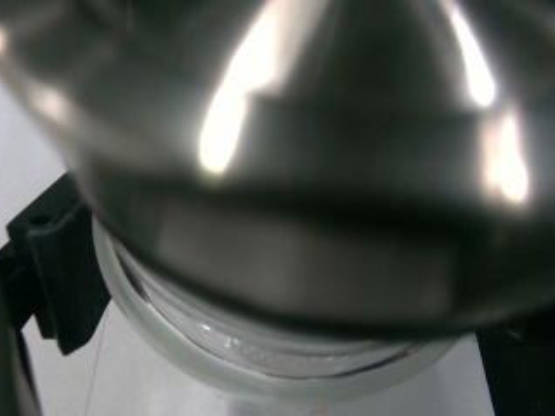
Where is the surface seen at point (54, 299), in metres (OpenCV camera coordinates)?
(-0.043, 0.017, 0.070)

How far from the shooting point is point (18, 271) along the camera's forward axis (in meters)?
0.067

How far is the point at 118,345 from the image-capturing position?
19.1cm

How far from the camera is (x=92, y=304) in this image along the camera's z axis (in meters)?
0.080

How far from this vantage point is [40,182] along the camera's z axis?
0.233 meters

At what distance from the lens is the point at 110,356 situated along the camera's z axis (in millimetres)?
188

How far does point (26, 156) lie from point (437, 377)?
0.282 metres

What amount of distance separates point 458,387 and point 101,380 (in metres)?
0.181

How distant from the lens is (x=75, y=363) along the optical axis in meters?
0.185

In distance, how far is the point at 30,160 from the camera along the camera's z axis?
0.789 feet

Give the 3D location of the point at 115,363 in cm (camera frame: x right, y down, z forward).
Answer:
(-8.3, 7.9, 18.7)

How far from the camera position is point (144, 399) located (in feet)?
0.593

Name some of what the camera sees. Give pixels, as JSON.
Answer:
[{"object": "lid", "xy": [307, 130]}, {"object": "small glass jar", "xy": [273, 359]}]

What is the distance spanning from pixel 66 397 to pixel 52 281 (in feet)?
0.486
